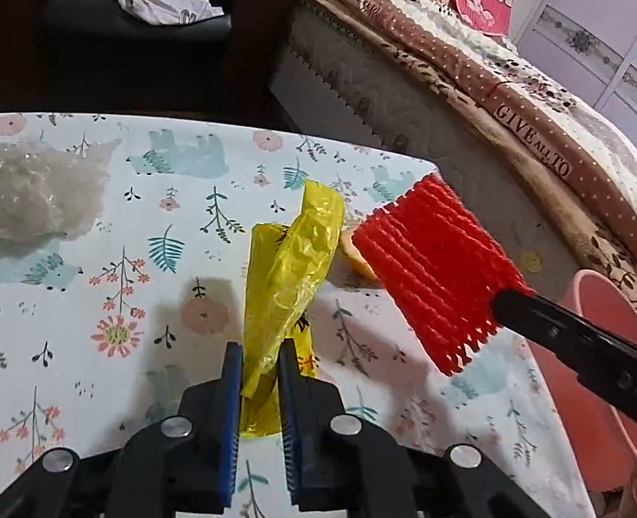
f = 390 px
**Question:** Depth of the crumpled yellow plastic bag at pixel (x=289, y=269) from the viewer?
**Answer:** 0.129 m

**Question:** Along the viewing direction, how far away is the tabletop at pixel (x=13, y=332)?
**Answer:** 0.128 m

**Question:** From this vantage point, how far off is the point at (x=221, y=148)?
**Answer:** 0.254 m

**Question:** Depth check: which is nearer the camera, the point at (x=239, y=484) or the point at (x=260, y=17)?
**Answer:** The point at (x=239, y=484)

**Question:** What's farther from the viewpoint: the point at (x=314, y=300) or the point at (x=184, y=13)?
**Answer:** The point at (x=184, y=13)

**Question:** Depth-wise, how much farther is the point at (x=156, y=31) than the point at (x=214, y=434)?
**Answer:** 0.751 m

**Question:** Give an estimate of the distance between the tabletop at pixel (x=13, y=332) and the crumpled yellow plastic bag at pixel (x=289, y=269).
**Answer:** 0.125 m

